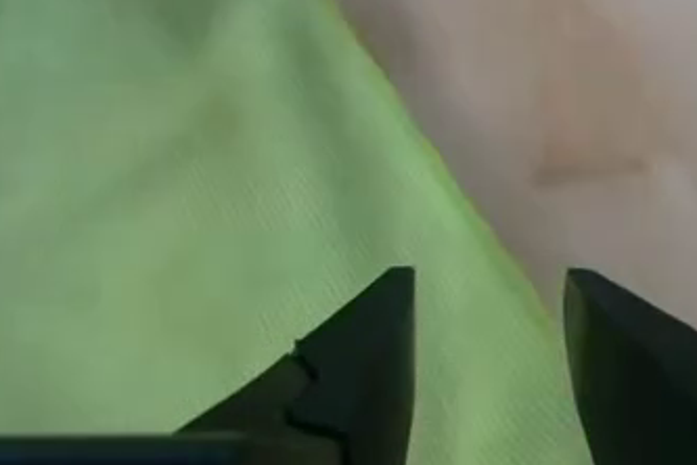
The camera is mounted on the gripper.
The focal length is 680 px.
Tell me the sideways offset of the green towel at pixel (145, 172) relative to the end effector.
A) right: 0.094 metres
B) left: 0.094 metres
B) left: 0.094 metres
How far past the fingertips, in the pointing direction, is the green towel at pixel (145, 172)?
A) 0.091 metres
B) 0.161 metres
A) 0.091 metres
